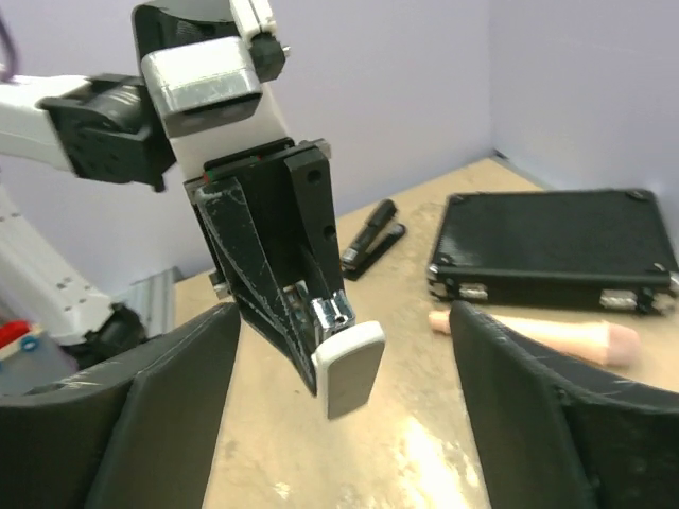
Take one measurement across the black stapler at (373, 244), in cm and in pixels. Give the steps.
Physical span: about 5.8 cm
Edges: (360, 231), (383, 254)
Span in pixels = sqrt((383 - 360)^2 + (254 - 231)^2) = 33 px
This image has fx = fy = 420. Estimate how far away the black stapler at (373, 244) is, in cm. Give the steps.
Distance from the camera = focal length * physical span / span in pixels = 420 * 5.8 / 33 = 73.8 cm
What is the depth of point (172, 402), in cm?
9.1
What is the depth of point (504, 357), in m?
0.10
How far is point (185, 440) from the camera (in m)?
0.10
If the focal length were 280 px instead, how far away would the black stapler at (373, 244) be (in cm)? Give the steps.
Distance from the camera = focal length * physical span / span in pixels = 280 * 5.8 / 33 = 49.2 cm
